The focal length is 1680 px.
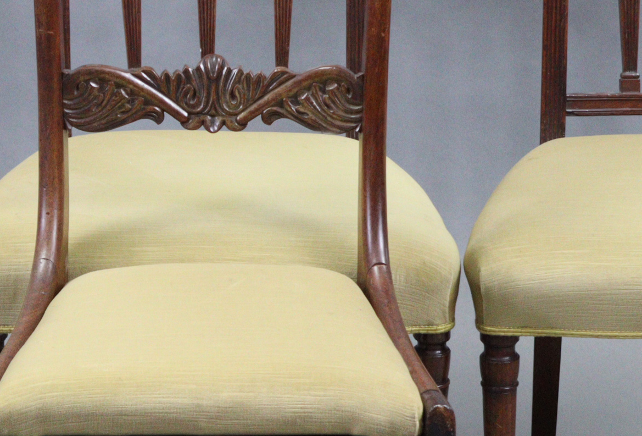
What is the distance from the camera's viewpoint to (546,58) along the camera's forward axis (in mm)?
2538

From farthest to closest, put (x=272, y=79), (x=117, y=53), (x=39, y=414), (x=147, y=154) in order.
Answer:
(x=117, y=53) → (x=147, y=154) → (x=272, y=79) → (x=39, y=414)

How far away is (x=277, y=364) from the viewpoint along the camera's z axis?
5.42 feet

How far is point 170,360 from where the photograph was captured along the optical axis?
1.65m

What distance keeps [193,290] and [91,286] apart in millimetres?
126

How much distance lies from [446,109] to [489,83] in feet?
0.32

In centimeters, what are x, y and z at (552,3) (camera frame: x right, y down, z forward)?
(34, -32, 254)

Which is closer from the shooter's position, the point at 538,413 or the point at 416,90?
the point at 538,413

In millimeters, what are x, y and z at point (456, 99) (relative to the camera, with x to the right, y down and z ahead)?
(265, -232, 3350)

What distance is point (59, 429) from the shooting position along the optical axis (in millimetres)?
1625

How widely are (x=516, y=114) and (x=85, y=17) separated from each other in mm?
872

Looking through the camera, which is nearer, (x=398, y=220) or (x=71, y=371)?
(x=71, y=371)

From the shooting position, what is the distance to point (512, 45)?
131 inches

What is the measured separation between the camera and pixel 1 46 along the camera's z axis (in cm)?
324

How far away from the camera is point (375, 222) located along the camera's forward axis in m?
1.98

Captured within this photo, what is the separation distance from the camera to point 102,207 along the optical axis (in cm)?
211

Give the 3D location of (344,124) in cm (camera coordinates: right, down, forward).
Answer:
(3, -11, 195)

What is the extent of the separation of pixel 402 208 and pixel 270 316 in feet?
1.42

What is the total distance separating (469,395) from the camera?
9.63ft

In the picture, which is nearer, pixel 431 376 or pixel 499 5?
pixel 431 376

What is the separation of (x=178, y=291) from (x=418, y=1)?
5.17ft

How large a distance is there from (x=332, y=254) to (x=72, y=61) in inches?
34.3

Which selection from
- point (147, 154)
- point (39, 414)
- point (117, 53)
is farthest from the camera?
point (117, 53)
